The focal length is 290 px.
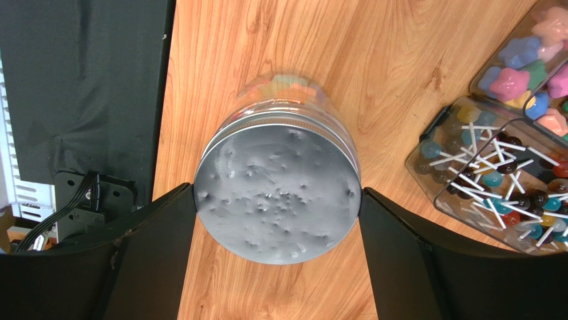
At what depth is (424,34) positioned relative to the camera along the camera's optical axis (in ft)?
0.686

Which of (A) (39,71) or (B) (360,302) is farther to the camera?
(B) (360,302)

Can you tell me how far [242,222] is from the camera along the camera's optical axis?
0.462ft

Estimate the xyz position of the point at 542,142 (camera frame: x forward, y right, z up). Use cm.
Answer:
(24.1, 22.3, 1.5)

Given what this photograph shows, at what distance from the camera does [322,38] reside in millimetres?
211

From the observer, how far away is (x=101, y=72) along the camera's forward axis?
220 mm

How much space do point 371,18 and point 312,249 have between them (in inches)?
6.56

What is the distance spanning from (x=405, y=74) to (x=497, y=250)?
0.183m

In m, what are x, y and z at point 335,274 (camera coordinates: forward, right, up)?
(0.318, 0.061, -0.128)

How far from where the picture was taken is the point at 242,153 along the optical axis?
12.9 centimetres

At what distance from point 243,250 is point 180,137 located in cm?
13.9

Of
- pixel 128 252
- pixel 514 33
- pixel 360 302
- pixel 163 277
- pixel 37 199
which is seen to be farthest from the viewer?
pixel 360 302

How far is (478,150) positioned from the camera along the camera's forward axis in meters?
0.218

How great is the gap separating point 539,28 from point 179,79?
0.256 m

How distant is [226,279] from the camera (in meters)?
0.324

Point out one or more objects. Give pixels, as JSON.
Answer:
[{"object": "jar", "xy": [288, 90]}]

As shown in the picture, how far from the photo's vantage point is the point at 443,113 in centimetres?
23.1

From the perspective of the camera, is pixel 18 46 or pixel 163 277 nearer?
pixel 163 277
